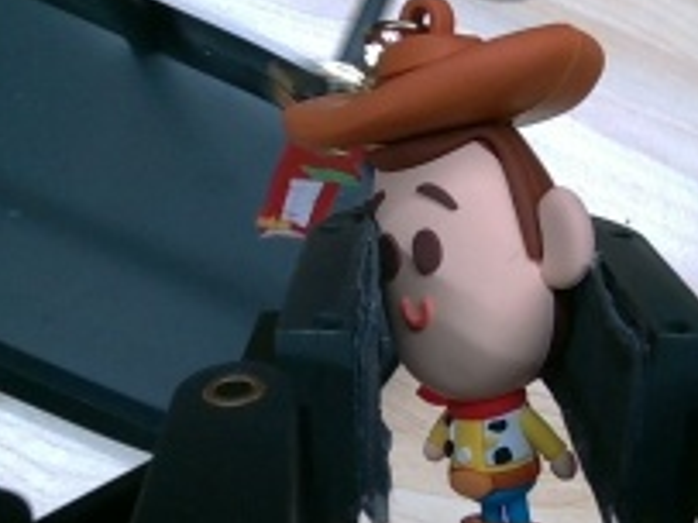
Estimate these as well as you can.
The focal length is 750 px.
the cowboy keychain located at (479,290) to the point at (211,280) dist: 0.23 m
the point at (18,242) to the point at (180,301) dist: 0.07 m
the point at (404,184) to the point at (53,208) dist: 0.24 m
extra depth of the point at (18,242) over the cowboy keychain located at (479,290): 0.22 m
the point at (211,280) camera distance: 0.31 m
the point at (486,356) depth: 0.09 m
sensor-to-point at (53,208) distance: 0.31 m
